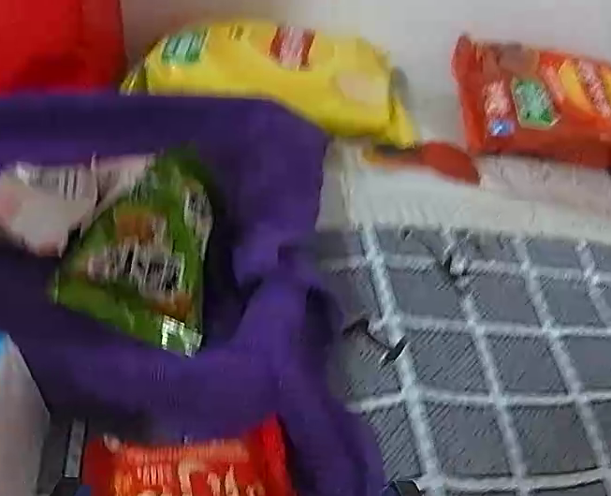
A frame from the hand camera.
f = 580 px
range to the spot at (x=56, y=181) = 27.4 cm.
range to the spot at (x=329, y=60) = 39.0 cm.
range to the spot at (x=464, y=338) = 24.5 cm.
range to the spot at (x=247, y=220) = 25.6 cm.
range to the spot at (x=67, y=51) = 32.4 cm.
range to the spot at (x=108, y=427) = 19.2 cm.
